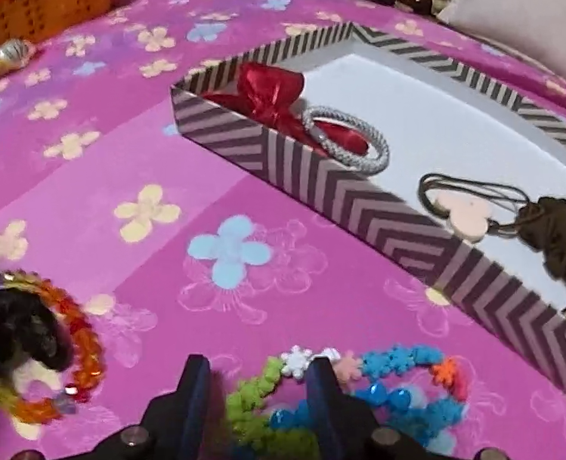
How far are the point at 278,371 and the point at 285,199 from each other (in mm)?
98

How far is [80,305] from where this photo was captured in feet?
0.47

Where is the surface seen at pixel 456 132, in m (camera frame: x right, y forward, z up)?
(0.137, 0.258, 0.079)

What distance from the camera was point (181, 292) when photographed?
0.15 metres

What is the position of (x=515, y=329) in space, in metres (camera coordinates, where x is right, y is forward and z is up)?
(0.104, 0.134, -0.040)

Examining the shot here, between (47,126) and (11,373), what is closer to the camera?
(11,373)

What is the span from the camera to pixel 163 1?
526 millimetres

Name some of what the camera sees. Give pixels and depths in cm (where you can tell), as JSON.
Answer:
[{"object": "striped box", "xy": [390, 216], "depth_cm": 15.3}, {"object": "silver bracelet", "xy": [347, 139]}, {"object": "orange basket", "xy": [32, 1], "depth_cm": 38.4}, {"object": "red bow", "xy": [271, 90], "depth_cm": 23.0}, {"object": "hair tie", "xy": [25, 318]}]

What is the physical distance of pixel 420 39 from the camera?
42.2cm

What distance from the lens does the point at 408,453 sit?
0.220 ft

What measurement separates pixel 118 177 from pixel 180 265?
82mm

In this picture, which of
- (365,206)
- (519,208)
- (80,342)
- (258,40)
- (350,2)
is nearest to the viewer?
(80,342)

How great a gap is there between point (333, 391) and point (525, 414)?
10.3 cm

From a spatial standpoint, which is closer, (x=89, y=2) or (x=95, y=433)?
(x=95, y=433)

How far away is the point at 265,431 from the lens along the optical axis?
105 mm

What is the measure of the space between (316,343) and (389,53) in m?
0.30

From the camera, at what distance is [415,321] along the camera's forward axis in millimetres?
150

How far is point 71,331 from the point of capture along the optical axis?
0.428ft
